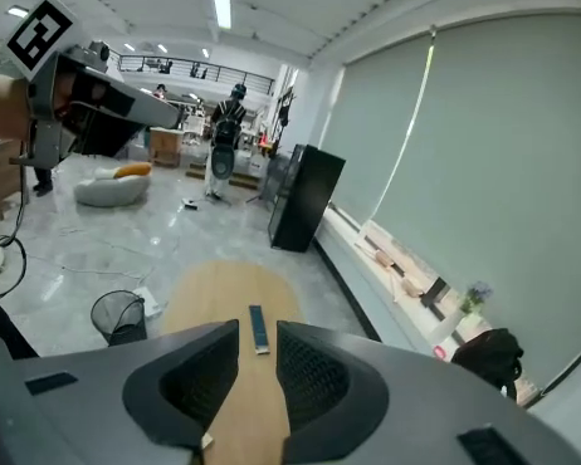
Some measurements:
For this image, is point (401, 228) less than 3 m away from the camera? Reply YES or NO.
YES.
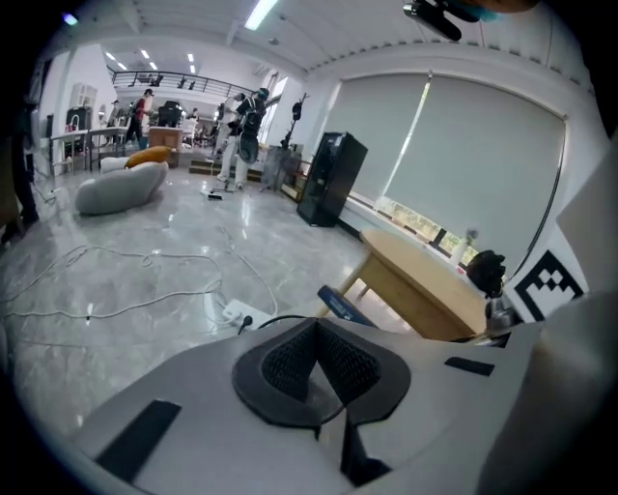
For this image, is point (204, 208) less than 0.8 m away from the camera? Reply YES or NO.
NO.
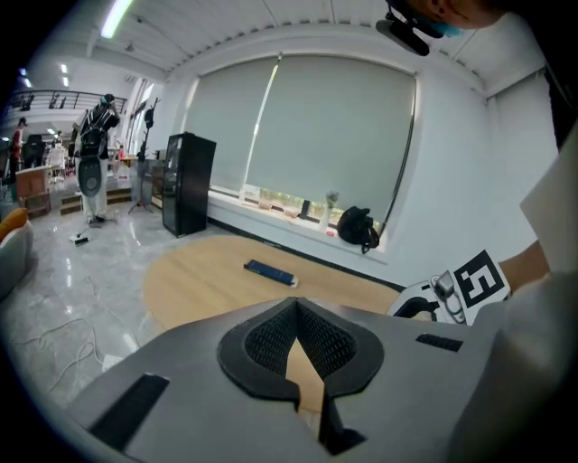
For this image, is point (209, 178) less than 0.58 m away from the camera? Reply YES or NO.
NO.
